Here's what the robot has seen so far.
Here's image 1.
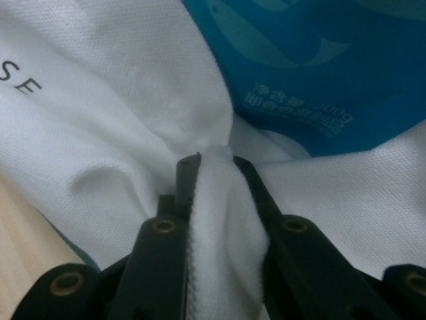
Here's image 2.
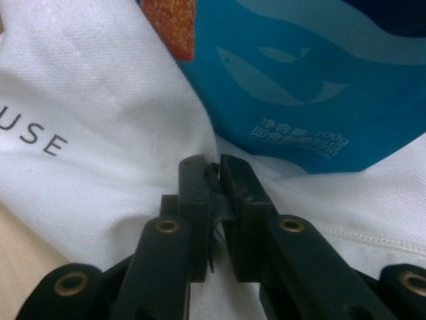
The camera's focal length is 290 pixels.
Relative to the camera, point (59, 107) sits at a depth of 4.0 in.
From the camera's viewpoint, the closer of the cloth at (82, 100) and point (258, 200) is point (258, 200).
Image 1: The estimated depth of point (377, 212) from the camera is 5.3 in.
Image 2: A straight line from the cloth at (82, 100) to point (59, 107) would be 0.4 in long.
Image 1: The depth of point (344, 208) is 5.4 in.
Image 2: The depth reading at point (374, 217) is 4.9 in.
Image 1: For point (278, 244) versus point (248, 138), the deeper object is point (248, 138).
